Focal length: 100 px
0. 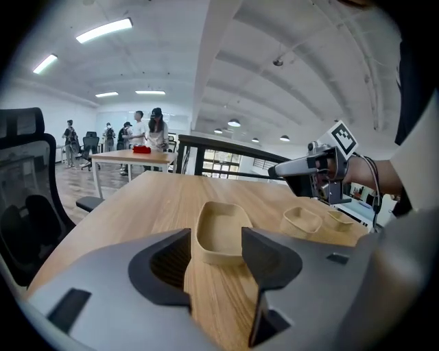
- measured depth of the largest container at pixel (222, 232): 9.8 inches
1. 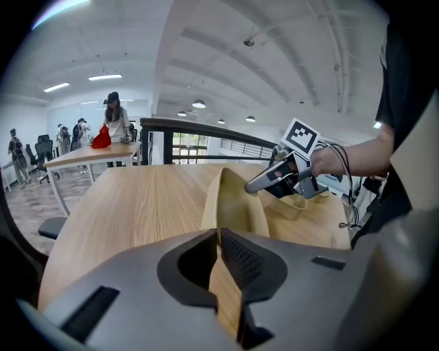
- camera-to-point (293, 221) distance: 10.2 inches
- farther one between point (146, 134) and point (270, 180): Point (146, 134)
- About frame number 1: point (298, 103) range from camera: 104.3 inches
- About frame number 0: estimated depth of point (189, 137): 27.6 inches
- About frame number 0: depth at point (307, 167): 5.8 inches
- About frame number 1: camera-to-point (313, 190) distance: 6.9 inches
